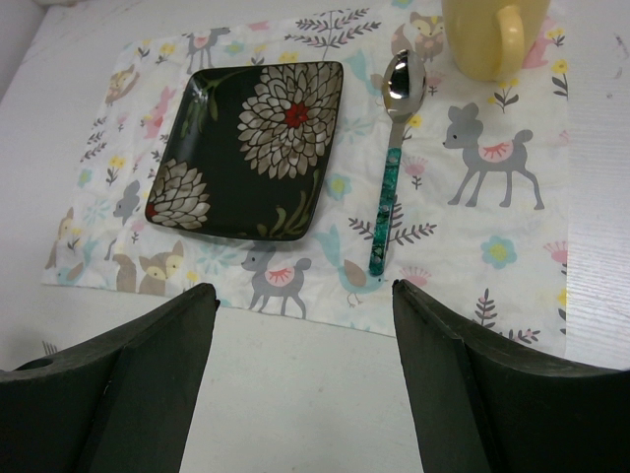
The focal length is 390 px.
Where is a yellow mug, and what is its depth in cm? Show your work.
Location: (490, 33)
Edge pixels: (447, 40), (535, 40)
Apparent size = 535 - 447 = 88 px
True size ≈ 6.7 cm
Distance from the camera = focal length × true size / apparent size = 390 × 6.7 / 88 = 29.7 cm
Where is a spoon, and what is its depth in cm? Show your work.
Location: (404, 89)
Edge pixels: (373, 274), (410, 51)
Apparent size = √((410 - 373)² + (274 - 51)²) = 226 px
True size ≈ 20.5 cm
Distance from the camera = focal length × true size / apparent size = 390 × 20.5 / 226 = 35.4 cm
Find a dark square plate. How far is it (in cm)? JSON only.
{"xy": [241, 171], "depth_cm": 40.2}
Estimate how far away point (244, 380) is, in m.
0.340
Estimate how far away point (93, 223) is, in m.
0.463
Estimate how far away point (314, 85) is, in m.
0.394
